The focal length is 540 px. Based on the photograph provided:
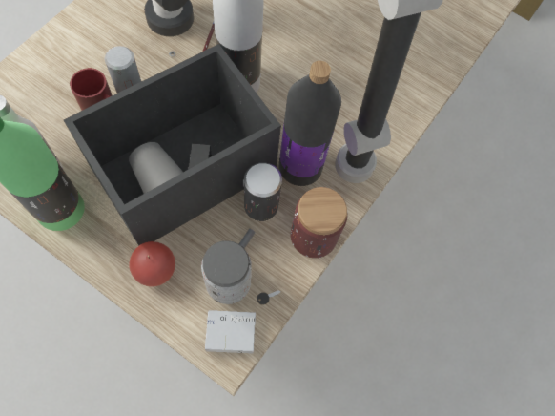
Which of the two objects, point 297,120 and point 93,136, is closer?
point 297,120

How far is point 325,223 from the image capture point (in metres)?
0.90

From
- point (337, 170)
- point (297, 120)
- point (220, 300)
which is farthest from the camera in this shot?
point (337, 170)

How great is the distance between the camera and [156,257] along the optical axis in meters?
0.92

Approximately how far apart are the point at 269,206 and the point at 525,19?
64.11 inches

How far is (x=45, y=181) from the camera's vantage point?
853 mm

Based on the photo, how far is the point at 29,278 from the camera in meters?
1.58

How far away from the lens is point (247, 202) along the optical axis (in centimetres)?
98.2

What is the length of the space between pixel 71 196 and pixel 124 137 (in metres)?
0.15

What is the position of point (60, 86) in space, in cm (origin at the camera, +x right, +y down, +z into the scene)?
(-44.5, -25.0, 112.8)

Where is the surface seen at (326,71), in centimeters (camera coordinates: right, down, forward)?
(7.2, -20.1, 79.9)

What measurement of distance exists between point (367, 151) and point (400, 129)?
0.19m

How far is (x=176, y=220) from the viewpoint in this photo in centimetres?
99.3

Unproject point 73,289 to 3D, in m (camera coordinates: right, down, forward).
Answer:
(-0.588, 0.235, 1.578)

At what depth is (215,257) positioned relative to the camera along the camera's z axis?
34.43 inches

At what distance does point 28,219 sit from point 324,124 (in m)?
0.58

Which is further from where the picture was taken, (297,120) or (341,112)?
(341,112)

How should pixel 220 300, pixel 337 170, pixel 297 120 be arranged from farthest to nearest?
pixel 337 170 → pixel 220 300 → pixel 297 120

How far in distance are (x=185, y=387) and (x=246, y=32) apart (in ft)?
3.22

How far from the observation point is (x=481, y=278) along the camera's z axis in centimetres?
165.8

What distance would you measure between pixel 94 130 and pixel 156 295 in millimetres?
309

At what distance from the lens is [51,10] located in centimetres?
196.0

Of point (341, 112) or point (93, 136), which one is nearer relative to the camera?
point (93, 136)
